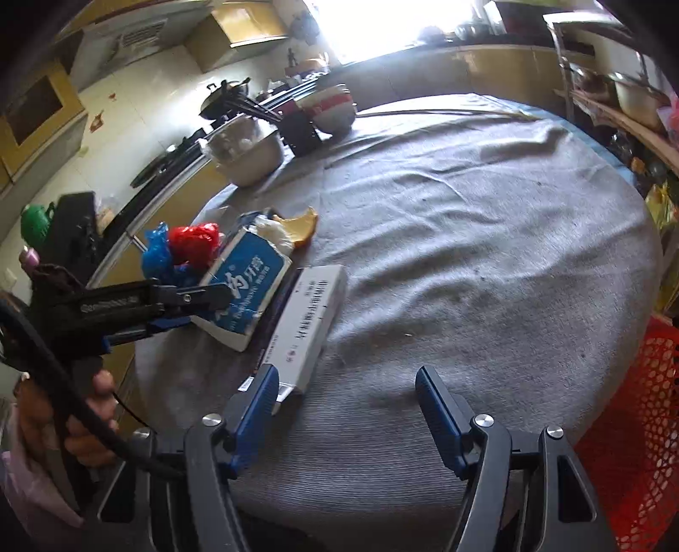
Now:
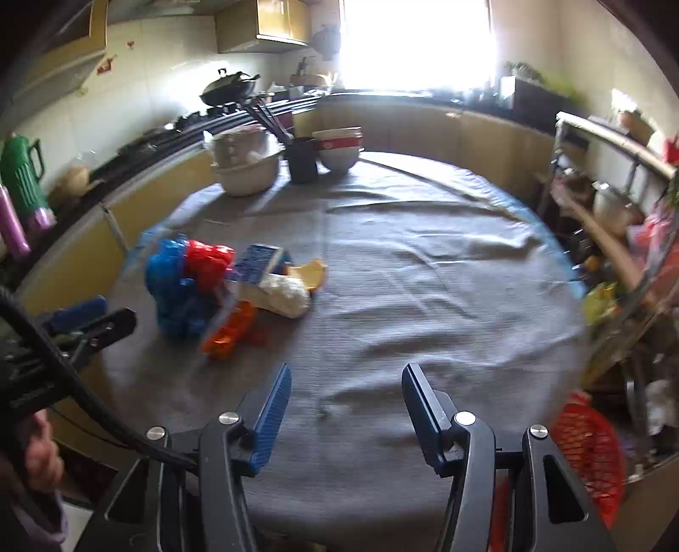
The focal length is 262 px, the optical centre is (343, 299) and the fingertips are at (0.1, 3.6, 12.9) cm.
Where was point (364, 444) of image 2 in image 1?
[352, 407]
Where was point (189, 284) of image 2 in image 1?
[187, 269]
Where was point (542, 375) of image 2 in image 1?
[605, 281]
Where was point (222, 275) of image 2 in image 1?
[210, 251]
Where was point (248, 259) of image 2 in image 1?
[236, 229]
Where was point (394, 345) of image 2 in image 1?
[393, 274]
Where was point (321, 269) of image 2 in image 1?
[313, 218]
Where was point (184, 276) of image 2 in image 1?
[177, 262]
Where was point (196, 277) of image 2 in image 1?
[188, 260]
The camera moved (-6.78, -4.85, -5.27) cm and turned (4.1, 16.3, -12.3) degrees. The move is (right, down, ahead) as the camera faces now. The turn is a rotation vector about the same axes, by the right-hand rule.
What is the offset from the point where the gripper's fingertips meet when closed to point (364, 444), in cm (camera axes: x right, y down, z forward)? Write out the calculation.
In image 1: (352, 407)
Lens distortion: noticeable, but triangulation still works here
Without the rotation = (352, 407) rotated by (-4.1, -16.3, 12.3) degrees = (248, 426)
Shift in x = 248 - 364 = -116 px
Pixels from centre = 248 - 343 = -95 px
Depth = (focal length * move right - pixels from centre * move ahead) / shift = (262 * (-6.78) - (-95) * (-5.27)) / (-116) = (-1776.36 - 500.65) / (-116) = -2277.01 / (-116) = 19.6 cm
Right of the camera ~ 1.8 cm
Down from the camera ~ 12.2 cm
Offset = (right, down, depth) - fingertips = (1.8, 12.2, 19.6) - (0.1, 3.6, 12.9) = (1.7, 8.6, 6.7) cm
Would closing now pinch that exact spot? no
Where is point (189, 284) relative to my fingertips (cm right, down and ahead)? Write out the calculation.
In image 1: (187, 269)
Lens distortion: too large to triangulate
Depth ~ 24.5 cm
Right of the camera ~ -16.5 cm
Down from the camera ~ -1.6 cm
Offset = (right, down, depth) - fingertips = (-16.5, -1.6, 24.5) - (0.1, 3.6, 12.9) = (-16.6, -5.2, 11.6) cm
Would closing now pinch that exact spot? no
